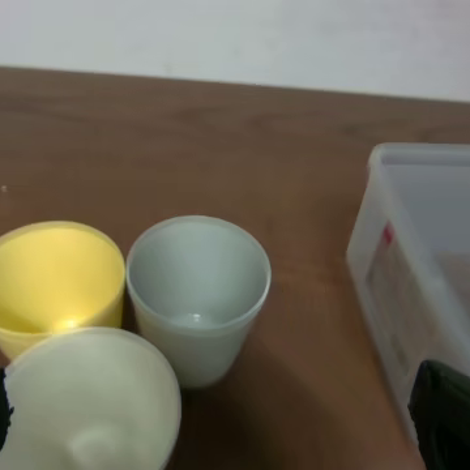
hey, quick one: which side does the yellow cup at 46,274 need to scoot toward to be centred horizontally in the picture?
Answer:
right
The white cup at 196,265 stays where it is. Does the yellow cup at 46,274 need to be moved left or right to reach it?
Answer:
right
